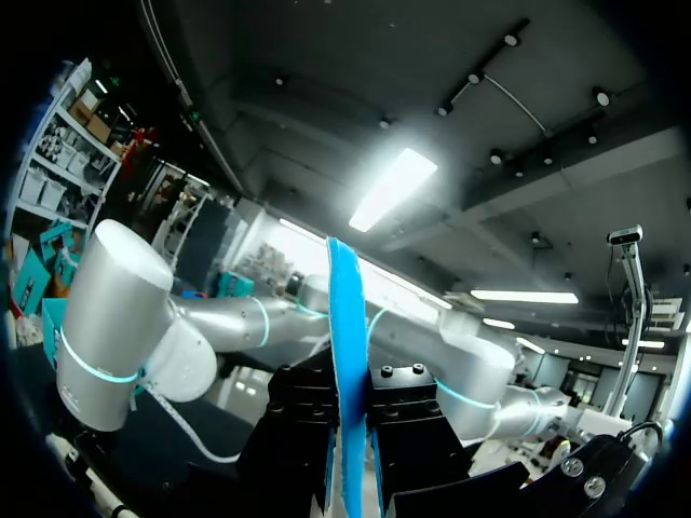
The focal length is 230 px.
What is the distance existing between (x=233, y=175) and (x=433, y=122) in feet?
13.111

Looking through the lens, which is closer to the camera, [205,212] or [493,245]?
[205,212]

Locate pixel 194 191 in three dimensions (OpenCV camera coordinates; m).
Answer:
(-3.380, -1.581, 3.880)

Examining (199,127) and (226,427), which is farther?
(199,127)

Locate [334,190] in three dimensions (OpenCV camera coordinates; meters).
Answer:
(-0.315, -1.322, 3.902)

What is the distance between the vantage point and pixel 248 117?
285.6cm

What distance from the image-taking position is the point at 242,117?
2937 millimetres

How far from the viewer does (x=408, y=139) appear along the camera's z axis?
7.241ft

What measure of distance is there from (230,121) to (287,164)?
4.524 feet

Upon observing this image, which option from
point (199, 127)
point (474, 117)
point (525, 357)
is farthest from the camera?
point (525, 357)

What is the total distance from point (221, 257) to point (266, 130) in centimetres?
248.5

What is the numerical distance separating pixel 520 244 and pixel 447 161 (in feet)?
5.857

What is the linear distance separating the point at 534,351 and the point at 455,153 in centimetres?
579.8

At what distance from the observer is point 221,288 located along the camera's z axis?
73.08 inches

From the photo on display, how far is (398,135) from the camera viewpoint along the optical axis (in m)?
2.209

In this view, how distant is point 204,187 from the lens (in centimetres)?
419.5

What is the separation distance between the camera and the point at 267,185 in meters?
4.816

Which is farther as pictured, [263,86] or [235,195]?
[235,195]

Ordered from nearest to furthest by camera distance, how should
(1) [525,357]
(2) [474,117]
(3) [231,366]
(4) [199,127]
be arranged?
1. (3) [231,366]
2. (2) [474,117]
3. (4) [199,127]
4. (1) [525,357]

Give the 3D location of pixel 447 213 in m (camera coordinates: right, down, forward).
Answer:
(1.253, -0.680, 2.762)

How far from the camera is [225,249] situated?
1.840 m

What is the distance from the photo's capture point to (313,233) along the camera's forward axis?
4.921 m

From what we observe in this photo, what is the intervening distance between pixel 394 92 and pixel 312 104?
1.112m
